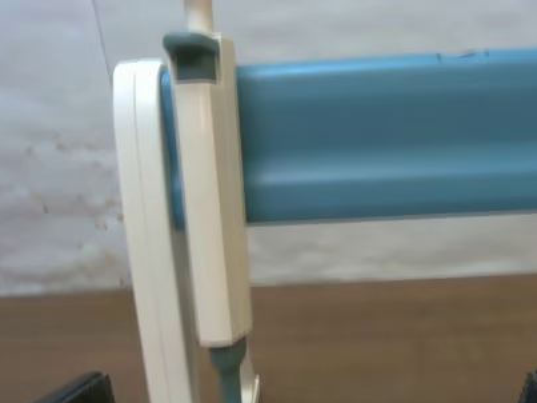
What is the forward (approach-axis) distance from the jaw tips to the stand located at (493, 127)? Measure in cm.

I'd say 11.8cm.

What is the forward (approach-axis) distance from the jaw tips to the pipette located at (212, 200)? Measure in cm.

I'd say 8.9cm.

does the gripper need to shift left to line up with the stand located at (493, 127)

No

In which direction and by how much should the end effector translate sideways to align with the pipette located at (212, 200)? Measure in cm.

Maybe 4.3cm to the left.

